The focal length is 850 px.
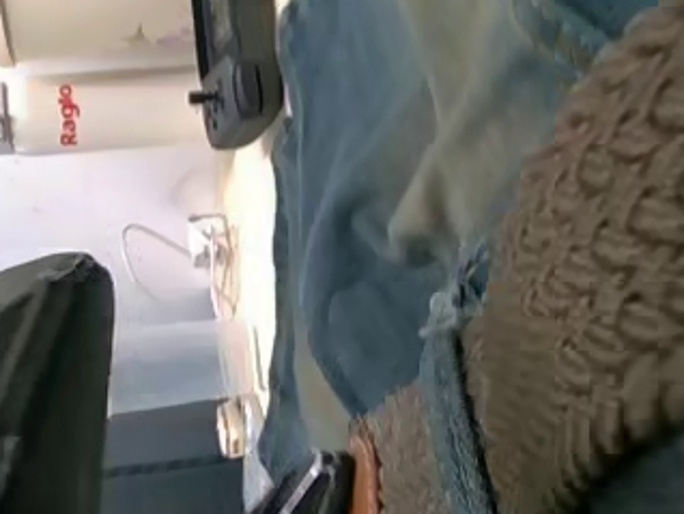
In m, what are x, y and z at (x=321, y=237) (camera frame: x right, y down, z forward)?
(-0.008, -0.007, 0.316)

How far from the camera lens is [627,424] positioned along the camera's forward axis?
67 millimetres

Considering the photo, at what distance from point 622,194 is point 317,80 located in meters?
0.32

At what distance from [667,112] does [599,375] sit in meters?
0.02

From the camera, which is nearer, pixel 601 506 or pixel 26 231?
pixel 601 506

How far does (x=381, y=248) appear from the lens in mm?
280

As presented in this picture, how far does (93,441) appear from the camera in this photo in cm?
8.0

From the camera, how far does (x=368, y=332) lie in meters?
0.30

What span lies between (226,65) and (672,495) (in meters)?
0.47

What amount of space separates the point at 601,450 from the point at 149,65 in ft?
2.10

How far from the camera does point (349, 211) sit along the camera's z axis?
298mm

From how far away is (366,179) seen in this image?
0.29m

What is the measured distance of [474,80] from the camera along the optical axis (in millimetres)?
192

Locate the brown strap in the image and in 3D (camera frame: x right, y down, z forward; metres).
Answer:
[667, 272], at (0.024, 0.001, 0.064)

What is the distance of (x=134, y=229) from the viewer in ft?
2.79

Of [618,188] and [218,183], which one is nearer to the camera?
[618,188]

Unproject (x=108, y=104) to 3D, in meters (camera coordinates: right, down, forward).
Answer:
(-0.183, -0.120, 0.648)

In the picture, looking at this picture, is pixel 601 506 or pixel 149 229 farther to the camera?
pixel 149 229
